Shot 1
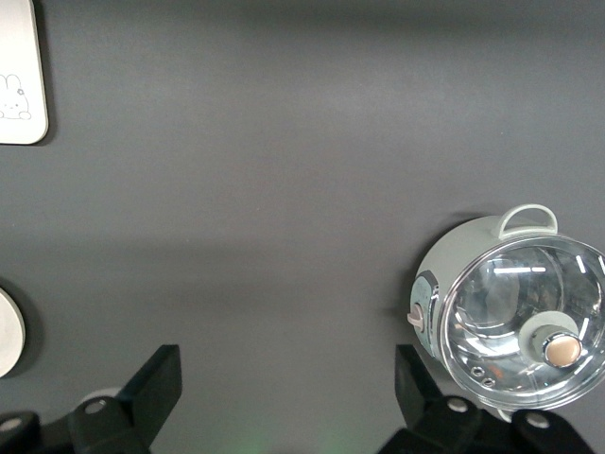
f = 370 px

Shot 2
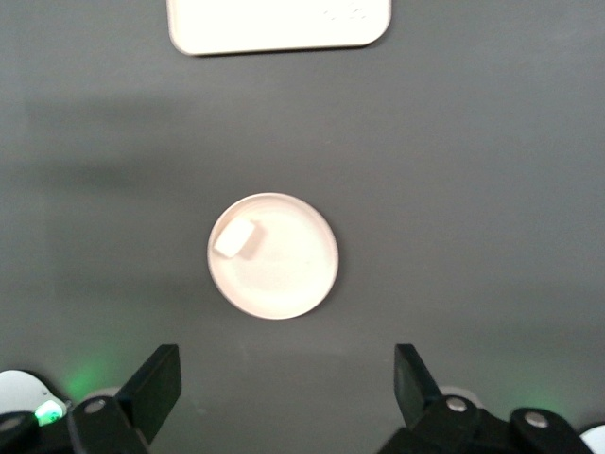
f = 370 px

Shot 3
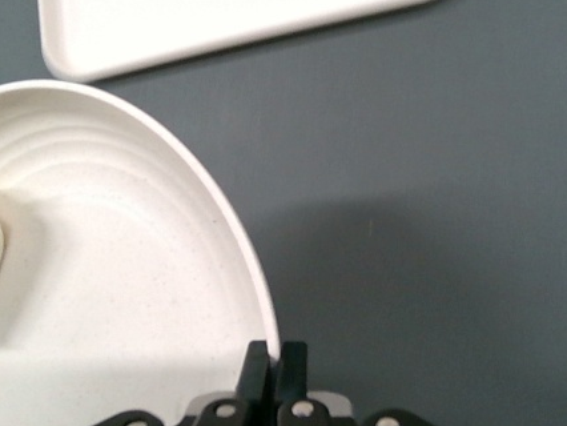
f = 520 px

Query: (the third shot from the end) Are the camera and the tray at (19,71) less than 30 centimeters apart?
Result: No
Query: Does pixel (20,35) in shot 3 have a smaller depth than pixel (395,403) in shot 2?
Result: Yes
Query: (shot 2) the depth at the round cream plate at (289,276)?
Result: 57.1 centimeters
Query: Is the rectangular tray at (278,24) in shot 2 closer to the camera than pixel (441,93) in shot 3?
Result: No
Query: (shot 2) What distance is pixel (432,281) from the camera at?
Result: 55.4 centimeters
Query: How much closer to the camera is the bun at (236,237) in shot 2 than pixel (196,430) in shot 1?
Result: 12.5 centimeters
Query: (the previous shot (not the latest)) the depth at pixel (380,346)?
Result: 58.5 centimeters
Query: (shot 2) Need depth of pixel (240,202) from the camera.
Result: 53.7 centimeters
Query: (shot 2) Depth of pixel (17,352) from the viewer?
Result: 68.1 centimeters
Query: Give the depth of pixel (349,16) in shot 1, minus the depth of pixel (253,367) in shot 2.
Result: -11.5 centimeters
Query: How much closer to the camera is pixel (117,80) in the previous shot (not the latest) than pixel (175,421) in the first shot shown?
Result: 10.8 centimeters
